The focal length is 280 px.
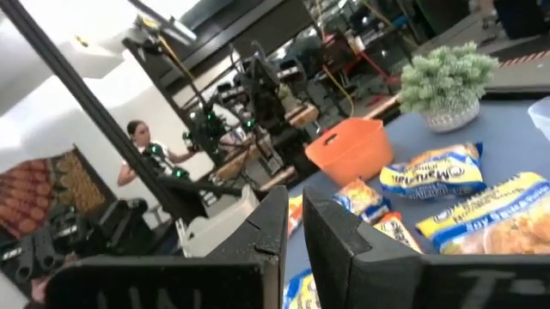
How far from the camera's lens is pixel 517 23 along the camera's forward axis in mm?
2887

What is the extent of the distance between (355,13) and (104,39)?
12.128ft

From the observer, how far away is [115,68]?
2601mm

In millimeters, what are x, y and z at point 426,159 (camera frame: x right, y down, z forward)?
(226, 10, 410)

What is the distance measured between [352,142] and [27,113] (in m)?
3.296

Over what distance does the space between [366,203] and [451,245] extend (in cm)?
15.3

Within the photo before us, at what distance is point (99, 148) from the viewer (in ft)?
9.648

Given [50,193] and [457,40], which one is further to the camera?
[457,40]

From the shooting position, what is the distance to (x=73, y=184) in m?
2.710

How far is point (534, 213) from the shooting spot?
0.235 metres

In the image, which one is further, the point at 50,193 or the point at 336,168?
the point at 50,193

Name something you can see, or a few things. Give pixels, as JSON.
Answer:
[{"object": "person", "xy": [139, 144]}]

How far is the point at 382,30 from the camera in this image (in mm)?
4421

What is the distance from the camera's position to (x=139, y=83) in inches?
102.77

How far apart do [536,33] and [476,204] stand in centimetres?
370.7

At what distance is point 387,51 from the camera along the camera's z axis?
4.711 meters

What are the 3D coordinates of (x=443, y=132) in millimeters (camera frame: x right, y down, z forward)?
(314, -37, 514)

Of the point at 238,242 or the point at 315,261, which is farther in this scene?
the point at 315,261
